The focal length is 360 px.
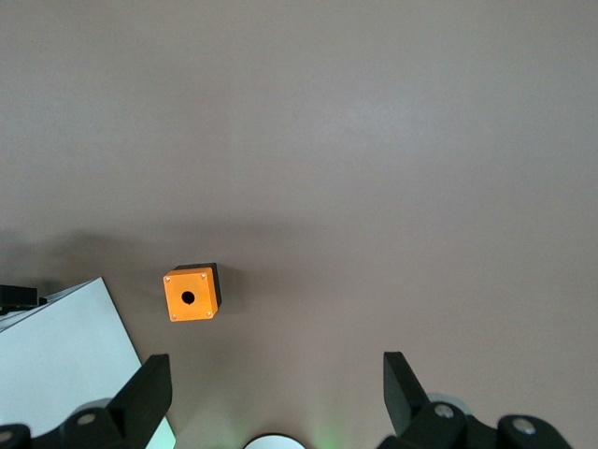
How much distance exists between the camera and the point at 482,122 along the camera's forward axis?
57.7 cm

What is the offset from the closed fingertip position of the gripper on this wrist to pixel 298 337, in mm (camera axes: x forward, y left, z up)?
(493, -6, -142)

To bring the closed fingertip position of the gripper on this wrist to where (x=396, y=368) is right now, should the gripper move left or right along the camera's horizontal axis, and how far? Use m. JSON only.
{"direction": "right", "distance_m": 0.046}

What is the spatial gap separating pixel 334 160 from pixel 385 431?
1.709 ft

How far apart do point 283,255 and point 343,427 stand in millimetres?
359

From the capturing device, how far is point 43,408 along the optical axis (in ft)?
1.468

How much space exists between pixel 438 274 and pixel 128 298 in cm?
55.5

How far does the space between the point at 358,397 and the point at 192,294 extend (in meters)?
0.364

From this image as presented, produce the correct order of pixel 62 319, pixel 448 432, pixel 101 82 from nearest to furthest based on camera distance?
pixel 448 432 → pixel 62 319 → pixel 101 82

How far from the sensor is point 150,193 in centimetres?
61.7

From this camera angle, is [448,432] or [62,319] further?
[62,319]

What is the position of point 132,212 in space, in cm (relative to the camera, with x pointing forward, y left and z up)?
(62.5, 29.3, 2.3)

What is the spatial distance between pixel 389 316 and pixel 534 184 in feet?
1.078

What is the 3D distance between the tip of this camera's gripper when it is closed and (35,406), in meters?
0.447

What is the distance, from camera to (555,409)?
666 millimetres

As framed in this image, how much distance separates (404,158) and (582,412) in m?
0.581

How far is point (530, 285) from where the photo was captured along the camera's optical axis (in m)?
0.624

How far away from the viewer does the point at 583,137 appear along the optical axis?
576 mm

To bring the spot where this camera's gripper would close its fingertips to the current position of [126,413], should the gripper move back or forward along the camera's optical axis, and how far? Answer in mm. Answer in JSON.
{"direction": "back", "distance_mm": 50}

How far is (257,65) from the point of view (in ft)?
1.881

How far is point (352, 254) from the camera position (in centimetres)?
62.5

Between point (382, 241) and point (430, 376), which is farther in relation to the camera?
point (430, 376)

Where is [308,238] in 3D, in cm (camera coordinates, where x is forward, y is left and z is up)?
(62.3, -1.3, -2.1)

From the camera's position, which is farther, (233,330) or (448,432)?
(233,330)

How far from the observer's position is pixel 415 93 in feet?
1.879

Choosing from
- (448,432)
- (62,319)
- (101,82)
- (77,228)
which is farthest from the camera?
(77,228)

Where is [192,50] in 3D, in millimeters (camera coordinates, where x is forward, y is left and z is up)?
(573, 172, 279)
